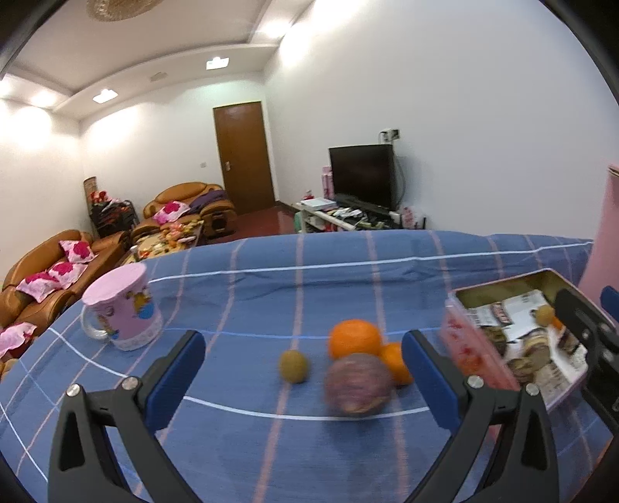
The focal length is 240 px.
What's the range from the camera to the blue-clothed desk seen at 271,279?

11.5 inches

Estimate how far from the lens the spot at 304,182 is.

119.5 inches

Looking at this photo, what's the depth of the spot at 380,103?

53.5 inches

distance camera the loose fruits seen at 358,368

5.6 inches

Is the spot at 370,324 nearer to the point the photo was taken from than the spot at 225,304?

yes

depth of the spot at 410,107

44.9 inches

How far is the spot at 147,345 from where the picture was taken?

9.3 inches

